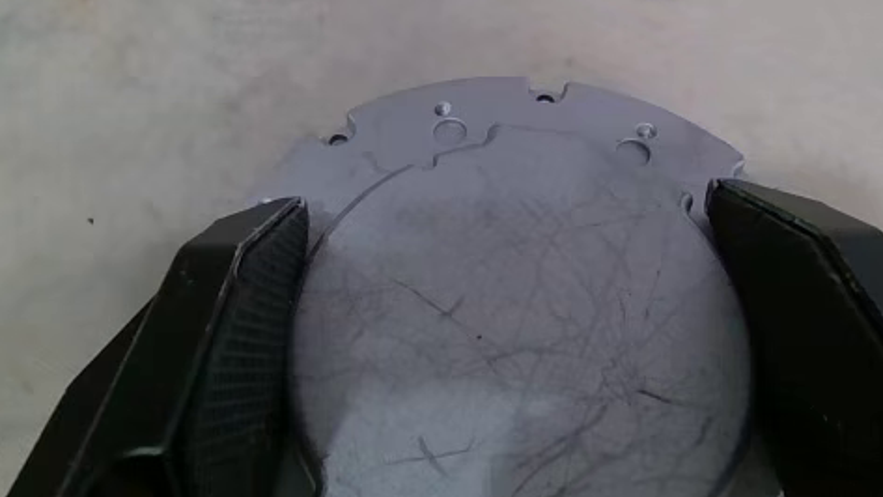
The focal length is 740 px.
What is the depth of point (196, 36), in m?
0.147
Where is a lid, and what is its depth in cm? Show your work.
Position in the image: (508, 354)
Opposite edges: (292, 353), (746, 335)
Span in the image = √((746 - 292)² + (353 - 335)²) = 454 px
Physical span ≈ 5.5 cm
Distance = focal length × physical span / span in the image = 740 × 5.5 / 454 = 9.0 cm
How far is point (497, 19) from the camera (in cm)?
15.1
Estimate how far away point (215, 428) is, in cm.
6.5
